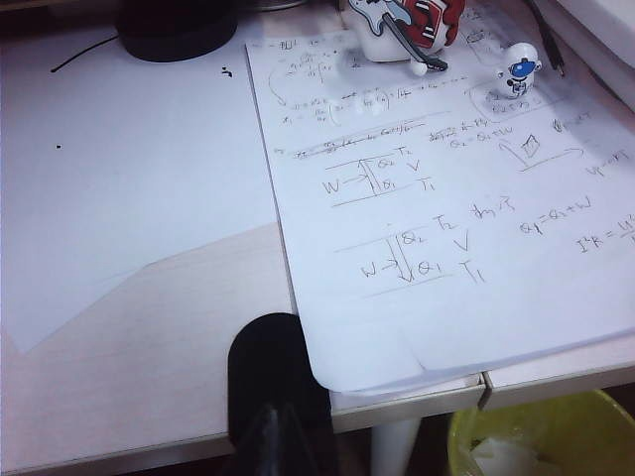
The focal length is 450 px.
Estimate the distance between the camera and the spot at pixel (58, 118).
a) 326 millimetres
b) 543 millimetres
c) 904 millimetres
a
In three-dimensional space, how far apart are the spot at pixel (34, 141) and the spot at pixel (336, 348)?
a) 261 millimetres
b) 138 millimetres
a
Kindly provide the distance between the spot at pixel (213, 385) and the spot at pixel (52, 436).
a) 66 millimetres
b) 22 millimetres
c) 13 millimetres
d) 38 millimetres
a
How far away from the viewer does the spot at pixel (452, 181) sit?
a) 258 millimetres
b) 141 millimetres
a
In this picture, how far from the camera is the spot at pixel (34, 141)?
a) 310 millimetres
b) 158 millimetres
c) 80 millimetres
a
